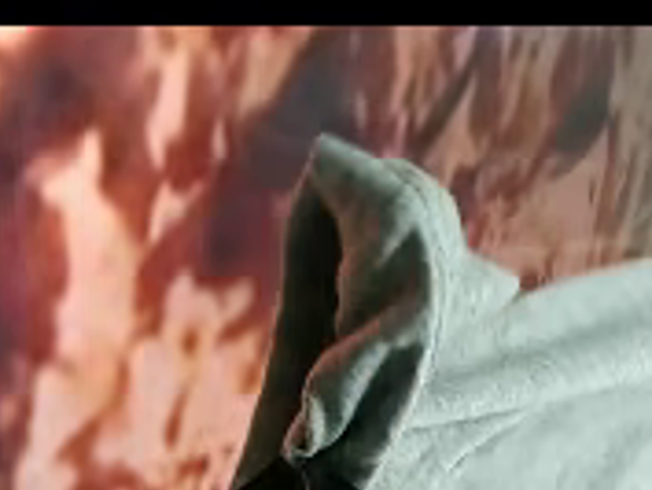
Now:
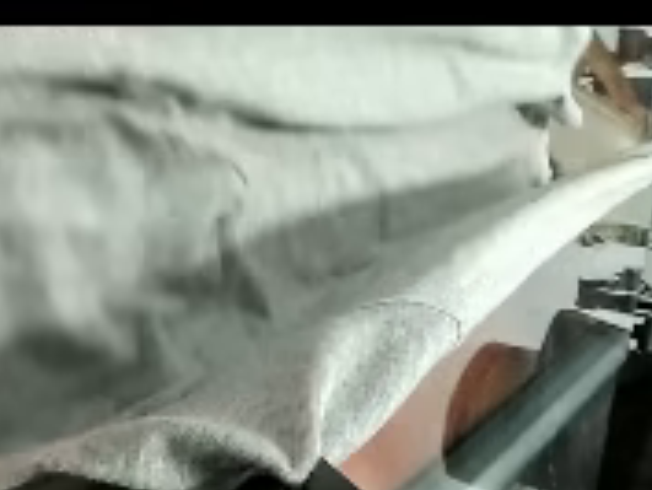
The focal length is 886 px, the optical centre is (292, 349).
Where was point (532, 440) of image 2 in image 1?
out of view
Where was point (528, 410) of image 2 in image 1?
out of view
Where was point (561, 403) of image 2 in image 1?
out of view
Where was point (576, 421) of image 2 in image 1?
out of view
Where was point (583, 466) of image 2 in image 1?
out of view
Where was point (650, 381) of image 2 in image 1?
out of view
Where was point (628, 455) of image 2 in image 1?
out of view
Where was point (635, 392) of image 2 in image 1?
out of view
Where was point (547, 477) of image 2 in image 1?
out of view
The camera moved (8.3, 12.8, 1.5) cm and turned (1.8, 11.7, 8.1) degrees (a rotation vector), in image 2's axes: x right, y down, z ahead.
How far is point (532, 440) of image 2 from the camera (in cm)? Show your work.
Match in image 1: out of view, so can't triangulate
Depth ≈ 88.1 cm
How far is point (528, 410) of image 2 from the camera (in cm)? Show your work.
Match in image 1: out of view, so can't triangulate
Depth ≈ 86.8 cm
